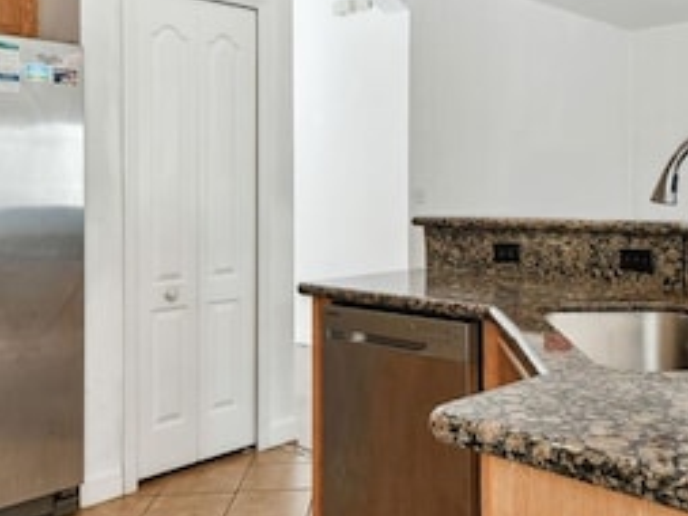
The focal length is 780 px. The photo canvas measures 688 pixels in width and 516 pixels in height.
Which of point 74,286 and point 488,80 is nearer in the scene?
point 74,286

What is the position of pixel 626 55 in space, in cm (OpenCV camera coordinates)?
(262, -187, 682)

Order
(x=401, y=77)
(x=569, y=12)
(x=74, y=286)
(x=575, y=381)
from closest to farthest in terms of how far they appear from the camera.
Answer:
(x=575, y=381) → (x=74, y=286) → (x=401, y=77) → (x=569, y=12)

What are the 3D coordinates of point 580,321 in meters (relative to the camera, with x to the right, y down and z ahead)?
(0.62, 0.16, 1.98)

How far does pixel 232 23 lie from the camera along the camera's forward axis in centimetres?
328

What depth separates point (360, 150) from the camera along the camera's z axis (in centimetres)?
538

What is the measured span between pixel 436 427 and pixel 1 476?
6.97 feet

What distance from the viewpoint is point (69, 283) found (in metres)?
2.81

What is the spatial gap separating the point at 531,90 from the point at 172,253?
11.9 ft

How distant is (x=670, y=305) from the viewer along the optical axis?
1.97 m

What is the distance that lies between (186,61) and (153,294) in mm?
929

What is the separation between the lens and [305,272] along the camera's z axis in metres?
6.07

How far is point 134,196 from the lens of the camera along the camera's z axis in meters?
3.06

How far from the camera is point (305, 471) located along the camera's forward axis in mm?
3274

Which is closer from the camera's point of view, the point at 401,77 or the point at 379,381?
the point at 379,381

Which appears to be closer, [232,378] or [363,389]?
[363,389]

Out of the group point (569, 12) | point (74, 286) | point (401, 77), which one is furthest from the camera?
point (569, 12)

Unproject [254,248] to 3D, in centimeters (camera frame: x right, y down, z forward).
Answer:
(-37, -5, 345)

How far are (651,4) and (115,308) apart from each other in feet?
15.9

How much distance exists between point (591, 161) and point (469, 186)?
165 centimetres

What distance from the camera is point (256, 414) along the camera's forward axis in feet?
11.5

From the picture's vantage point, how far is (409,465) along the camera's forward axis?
2095 millimetres

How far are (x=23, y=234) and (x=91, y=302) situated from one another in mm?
398
